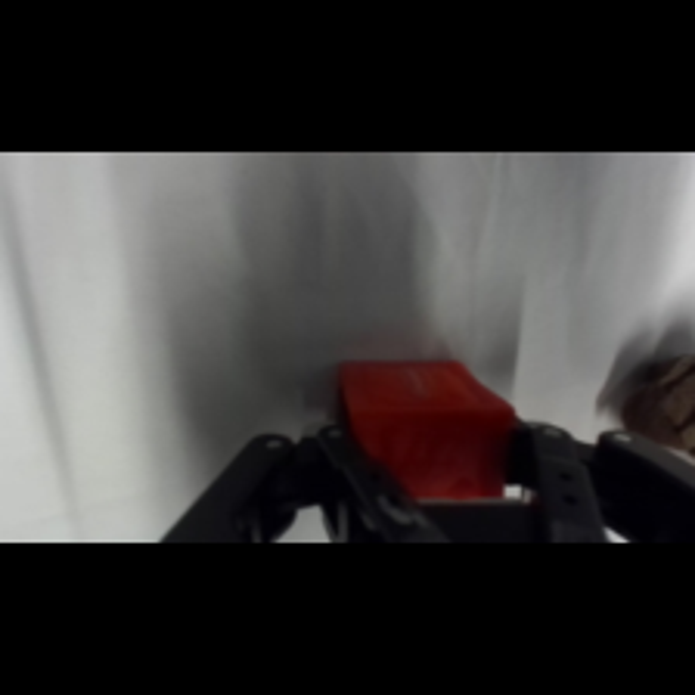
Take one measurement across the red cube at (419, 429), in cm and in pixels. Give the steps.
Actual size ≈ 5.1 cm
Endpoints: (352, 429), (510, 429)
Size in the image = 510 - 352 = 158 px
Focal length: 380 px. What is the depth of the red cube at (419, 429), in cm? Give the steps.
Distance from the camera = focal length × actual size / size in the image = 380 × 5.1 / 158 = 12.3 cm
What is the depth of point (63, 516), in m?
0.168
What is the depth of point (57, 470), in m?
0.162
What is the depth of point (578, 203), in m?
0.156
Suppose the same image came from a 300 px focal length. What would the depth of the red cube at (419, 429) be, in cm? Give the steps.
Distance from the camera = focal length × actual size / size in the image = 300 × 5.1 / 158 = 9.7 cm
